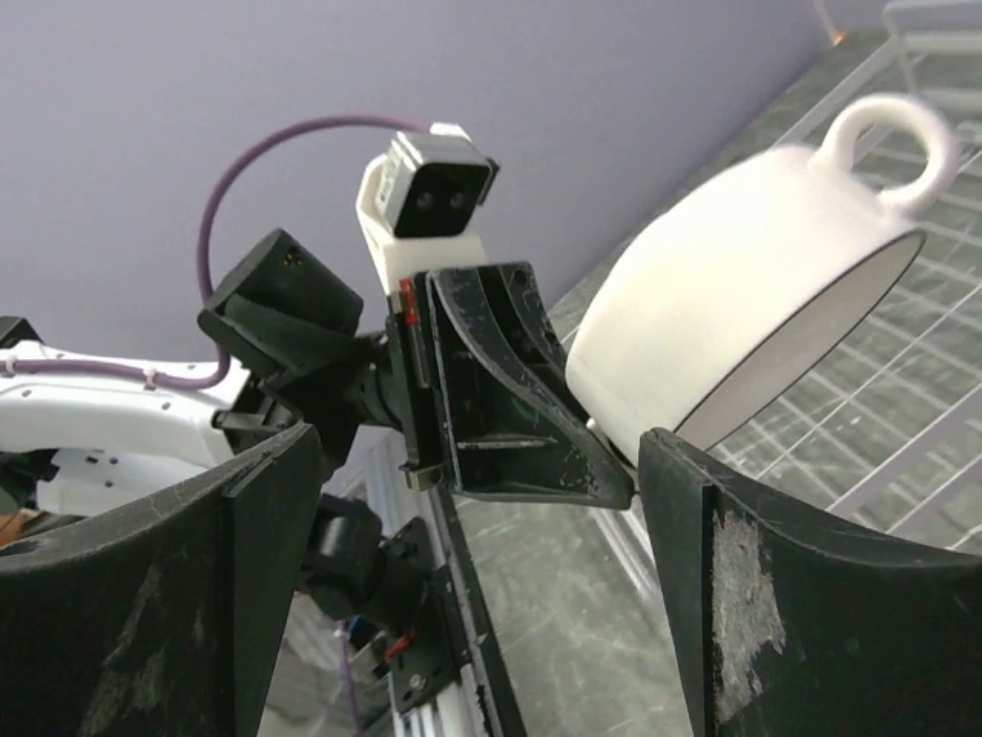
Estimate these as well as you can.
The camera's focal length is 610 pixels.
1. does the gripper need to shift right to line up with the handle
Yes.
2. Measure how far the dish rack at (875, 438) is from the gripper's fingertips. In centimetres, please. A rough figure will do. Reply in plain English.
Straight-line range from the fingertips to the dish rack: 36 cm.
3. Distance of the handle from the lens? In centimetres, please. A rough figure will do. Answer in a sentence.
The estimated depth of the handle from the camera is 16 cm.
